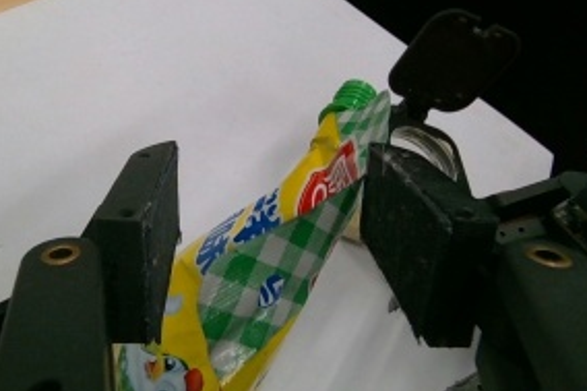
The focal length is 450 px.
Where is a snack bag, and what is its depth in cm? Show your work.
Position in the image: (246, 269)
Edge pixels: (211, 231), (311, 286)
Size in pixels = √((311 − 211)² + (286 − 231)²) = 114 px
Real size ≈ 4.4 cm
Depth = focal length × real size ÷ size in pixels = 450 × 4.4 ÷ 114 = 17.4 cm
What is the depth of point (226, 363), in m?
0.166
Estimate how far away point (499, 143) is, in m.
0.525
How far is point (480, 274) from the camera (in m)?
0.074
